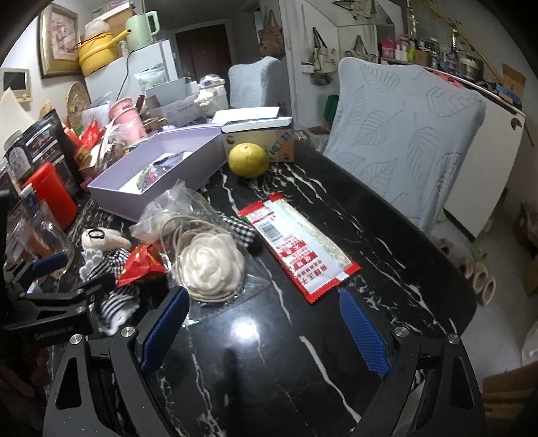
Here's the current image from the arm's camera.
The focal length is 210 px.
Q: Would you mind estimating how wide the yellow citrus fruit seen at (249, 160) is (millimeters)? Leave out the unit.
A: 60
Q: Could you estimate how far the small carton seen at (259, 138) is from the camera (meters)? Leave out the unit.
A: 0.305
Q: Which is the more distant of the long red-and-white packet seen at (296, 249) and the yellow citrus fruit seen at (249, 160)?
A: yellow citrus fruit
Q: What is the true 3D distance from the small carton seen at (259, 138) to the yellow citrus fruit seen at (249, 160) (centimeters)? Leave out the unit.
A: 6.3
